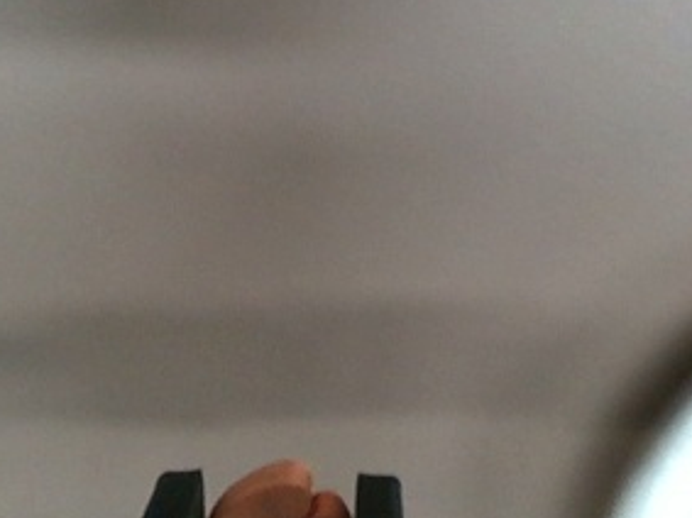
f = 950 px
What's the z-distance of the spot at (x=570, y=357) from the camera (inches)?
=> 9.1
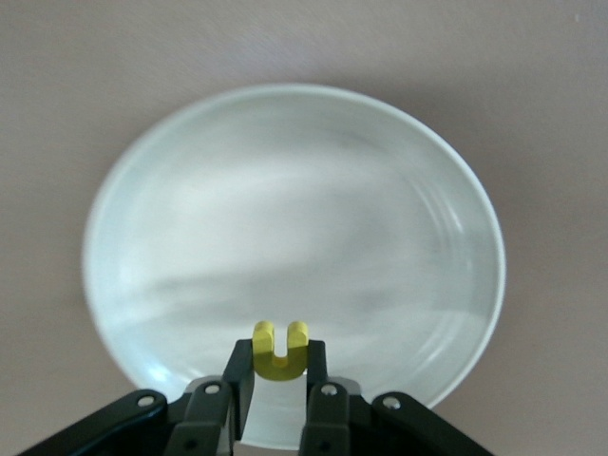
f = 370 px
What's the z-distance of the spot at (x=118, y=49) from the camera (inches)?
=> 6.3
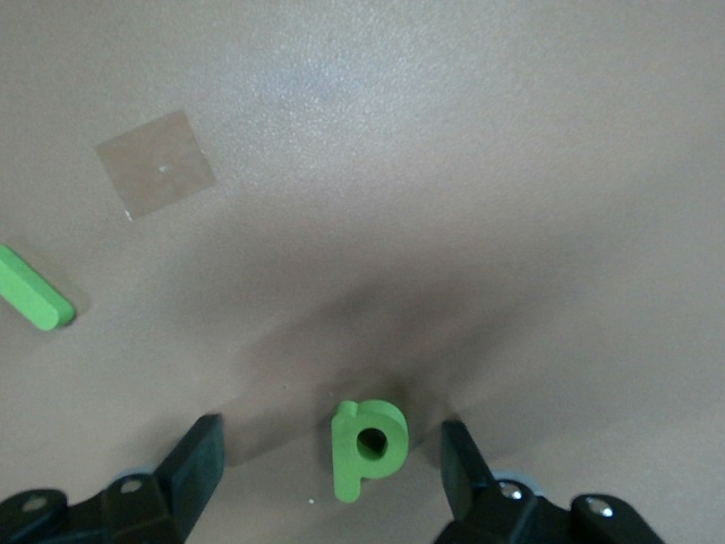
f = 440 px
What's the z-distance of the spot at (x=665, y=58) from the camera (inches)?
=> 4.8
